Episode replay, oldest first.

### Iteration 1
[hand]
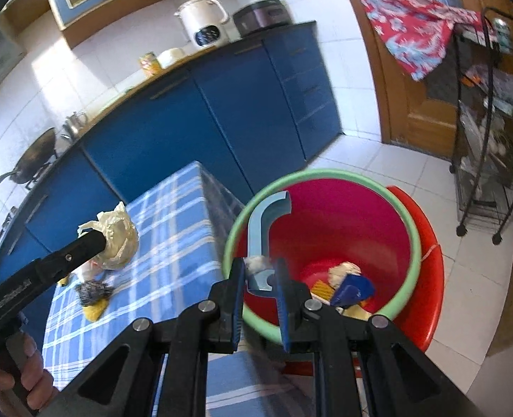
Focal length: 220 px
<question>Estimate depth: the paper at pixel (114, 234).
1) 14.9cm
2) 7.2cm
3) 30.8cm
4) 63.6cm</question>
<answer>1) 14.9cm</answer>
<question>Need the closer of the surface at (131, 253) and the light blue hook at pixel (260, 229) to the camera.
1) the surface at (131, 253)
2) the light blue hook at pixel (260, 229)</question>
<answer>2) the light blue hook at pixel (260, 229)</answer>
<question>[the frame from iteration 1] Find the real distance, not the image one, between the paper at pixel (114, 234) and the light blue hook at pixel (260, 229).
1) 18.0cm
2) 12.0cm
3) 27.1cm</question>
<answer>2) 12.0cm</answer>

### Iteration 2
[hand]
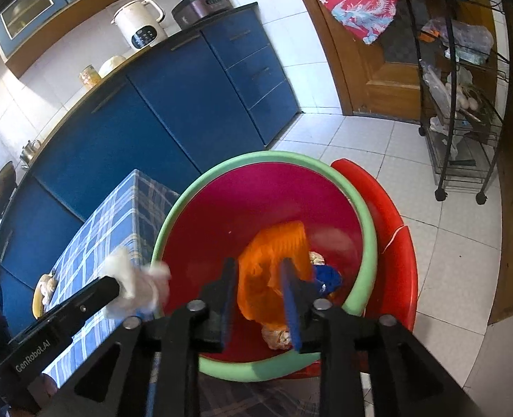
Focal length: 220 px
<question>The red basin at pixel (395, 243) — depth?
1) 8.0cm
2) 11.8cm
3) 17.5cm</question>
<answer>3) 17.5cm</answer>

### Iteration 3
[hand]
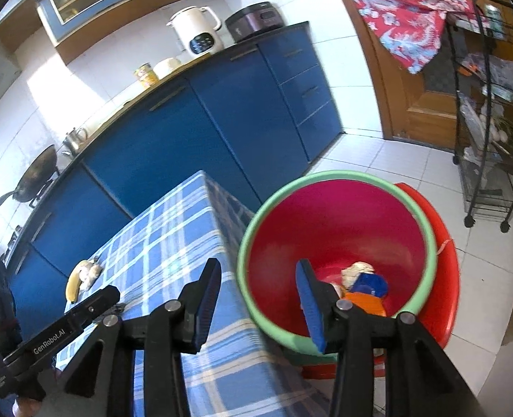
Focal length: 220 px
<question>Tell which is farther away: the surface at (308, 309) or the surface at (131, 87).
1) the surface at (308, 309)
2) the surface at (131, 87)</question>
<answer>2) the surface at (131, 87)</answer>

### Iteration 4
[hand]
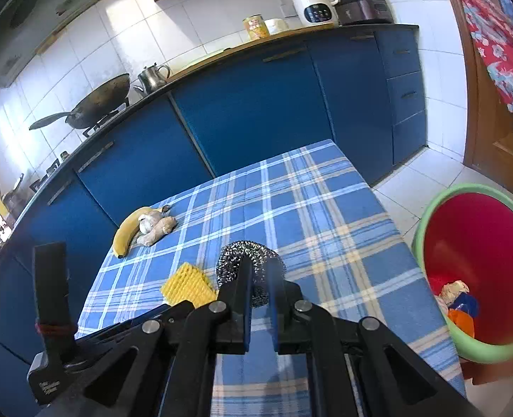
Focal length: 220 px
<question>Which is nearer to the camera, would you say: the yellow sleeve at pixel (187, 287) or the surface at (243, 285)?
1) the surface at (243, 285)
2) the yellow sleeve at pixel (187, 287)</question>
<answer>1) the surface at (243, 285)</answer>

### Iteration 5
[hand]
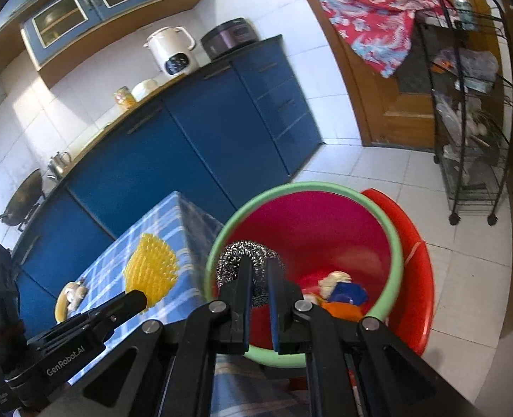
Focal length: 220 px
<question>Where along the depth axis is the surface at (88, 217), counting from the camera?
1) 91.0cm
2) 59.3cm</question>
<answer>2) 59.3cm</answer>
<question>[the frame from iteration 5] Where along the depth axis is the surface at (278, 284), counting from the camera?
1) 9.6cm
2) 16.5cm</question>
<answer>1) 9.6cm</answer>

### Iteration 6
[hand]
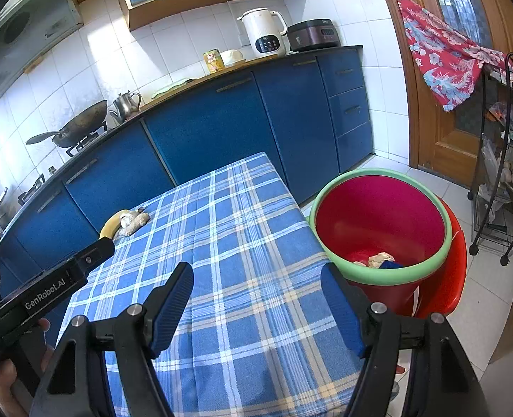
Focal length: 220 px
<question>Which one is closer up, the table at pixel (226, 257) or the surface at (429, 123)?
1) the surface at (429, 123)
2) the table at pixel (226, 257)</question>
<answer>2) the table at pixel (226, 257)</answer>
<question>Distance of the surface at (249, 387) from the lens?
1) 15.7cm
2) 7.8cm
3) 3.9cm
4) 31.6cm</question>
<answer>1) 15.7cm</answer>
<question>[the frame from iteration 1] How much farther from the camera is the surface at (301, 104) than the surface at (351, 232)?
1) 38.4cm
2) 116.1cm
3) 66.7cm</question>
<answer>3) 66.7cm</answer>
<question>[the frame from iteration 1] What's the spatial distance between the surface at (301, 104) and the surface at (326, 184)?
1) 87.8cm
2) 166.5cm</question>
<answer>1) 87.8cm</answer>
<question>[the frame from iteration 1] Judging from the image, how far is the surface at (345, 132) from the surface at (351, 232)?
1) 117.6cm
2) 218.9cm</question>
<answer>1) 117.6cm</answer>
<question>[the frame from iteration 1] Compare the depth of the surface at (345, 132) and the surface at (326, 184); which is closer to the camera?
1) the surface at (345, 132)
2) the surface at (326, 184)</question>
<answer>2) the surface at (326, 184)</answer>
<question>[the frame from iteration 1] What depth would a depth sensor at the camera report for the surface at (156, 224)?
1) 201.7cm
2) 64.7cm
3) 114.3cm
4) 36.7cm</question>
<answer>4) 36.7cm</answer>
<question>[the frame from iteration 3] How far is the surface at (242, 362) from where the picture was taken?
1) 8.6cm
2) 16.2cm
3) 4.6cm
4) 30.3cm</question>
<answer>2) 16.2cm</answer>
